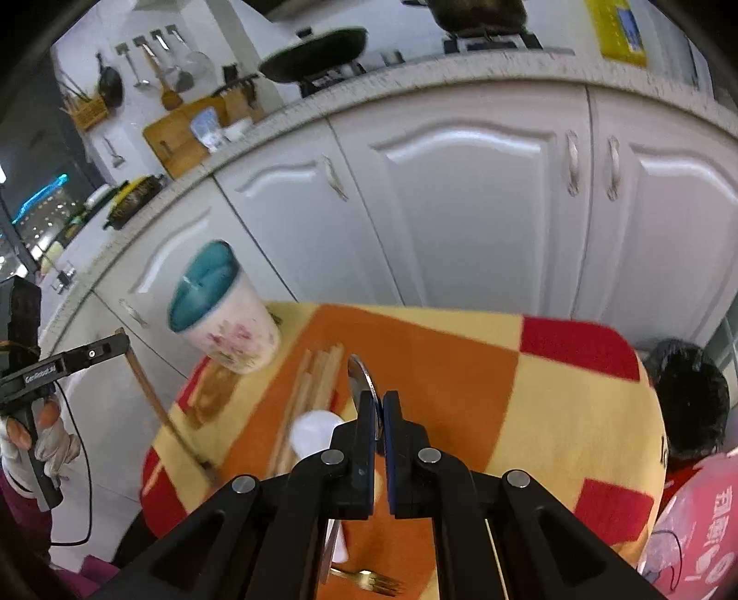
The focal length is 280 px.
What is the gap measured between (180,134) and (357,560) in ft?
4.102

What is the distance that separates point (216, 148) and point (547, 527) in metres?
1.195

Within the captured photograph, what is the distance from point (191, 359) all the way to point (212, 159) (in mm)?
567

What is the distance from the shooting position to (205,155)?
798 mm

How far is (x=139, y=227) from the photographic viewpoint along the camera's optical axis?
493 millimetres

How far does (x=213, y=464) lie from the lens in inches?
10.89

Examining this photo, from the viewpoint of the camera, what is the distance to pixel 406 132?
0.395 m

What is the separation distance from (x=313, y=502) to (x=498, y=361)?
0.229 meters

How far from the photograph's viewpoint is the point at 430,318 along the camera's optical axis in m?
0.309

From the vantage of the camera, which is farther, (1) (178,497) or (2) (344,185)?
(2) (344,185)

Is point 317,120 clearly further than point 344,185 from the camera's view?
No

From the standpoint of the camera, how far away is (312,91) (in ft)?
1.849

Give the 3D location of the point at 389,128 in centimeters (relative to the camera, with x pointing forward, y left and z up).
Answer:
(39.8, -3.0, 34.0)

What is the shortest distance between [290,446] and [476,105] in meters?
0.510

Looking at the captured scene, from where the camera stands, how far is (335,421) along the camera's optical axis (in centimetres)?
25.8

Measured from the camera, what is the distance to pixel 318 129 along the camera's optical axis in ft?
1.458

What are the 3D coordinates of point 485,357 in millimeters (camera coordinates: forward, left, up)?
(254, -108, -28)

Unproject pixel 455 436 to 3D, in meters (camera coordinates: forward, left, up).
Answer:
(0.219, -0.070, -0.091)

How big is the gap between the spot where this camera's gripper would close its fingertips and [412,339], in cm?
17.8

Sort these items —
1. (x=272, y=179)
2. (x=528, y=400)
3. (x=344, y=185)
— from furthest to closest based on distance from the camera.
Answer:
(x=272, y=179) → (x=344, y=185) → (x=528, y=400)

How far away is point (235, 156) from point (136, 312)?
18.37 inches

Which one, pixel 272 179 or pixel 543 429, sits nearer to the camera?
pixel 543 429

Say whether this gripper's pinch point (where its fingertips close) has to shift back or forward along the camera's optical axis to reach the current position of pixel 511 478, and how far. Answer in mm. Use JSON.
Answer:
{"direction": "back", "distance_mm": 64}

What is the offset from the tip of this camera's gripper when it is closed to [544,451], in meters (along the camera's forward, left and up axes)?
(0.051, -0.136, -0.062)

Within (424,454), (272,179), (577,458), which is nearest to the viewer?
(424,454)

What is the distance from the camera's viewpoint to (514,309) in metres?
0.613

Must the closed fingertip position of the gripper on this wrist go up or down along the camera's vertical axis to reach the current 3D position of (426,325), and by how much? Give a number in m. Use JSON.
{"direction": "up", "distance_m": 0.039}
